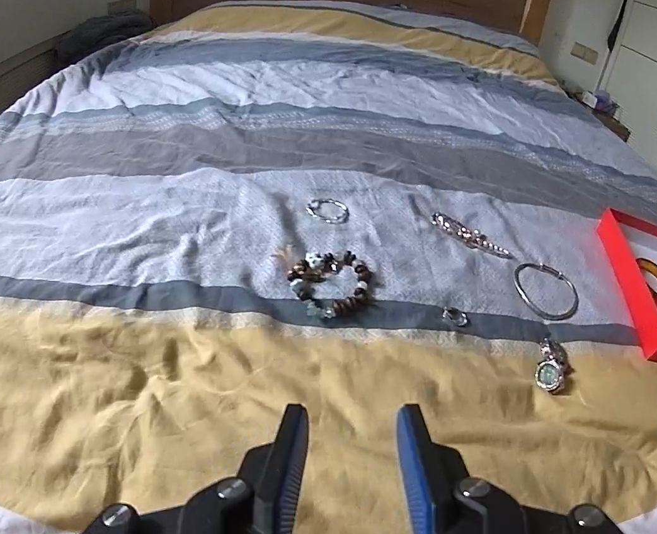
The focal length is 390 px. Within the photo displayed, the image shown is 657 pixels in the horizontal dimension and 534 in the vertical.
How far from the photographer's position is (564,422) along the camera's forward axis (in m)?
0.227

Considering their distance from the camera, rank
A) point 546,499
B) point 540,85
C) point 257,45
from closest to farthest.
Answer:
point 546,499
point 257,45
point 540,85

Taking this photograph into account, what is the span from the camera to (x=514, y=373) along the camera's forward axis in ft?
0.846

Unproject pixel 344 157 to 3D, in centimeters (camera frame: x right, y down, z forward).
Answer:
(1.9, -13.5, 46.2)

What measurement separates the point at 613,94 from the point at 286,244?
217.9 centimetres

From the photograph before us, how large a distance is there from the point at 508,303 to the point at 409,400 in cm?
14.6

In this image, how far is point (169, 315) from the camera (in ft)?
0.880

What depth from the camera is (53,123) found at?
21.92 inches

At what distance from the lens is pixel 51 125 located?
21.71 inches

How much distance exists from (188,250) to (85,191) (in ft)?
0.635

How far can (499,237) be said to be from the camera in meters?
0.380

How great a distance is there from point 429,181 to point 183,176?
0.281 m

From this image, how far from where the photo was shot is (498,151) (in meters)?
0.557

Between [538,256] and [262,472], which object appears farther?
[538,256]

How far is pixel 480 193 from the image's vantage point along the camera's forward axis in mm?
435

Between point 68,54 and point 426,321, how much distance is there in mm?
1921

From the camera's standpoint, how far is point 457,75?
94.6 cm

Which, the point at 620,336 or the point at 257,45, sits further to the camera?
the point at 257,45

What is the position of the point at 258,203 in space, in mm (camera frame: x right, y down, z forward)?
(-67, -61, 367)

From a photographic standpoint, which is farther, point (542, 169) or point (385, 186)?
point (542, 169)

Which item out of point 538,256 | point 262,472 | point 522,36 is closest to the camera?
point 262,472

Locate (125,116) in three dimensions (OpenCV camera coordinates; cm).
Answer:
(-35.0, -26.7, 56.6)

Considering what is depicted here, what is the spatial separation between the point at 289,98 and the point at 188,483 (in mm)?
625
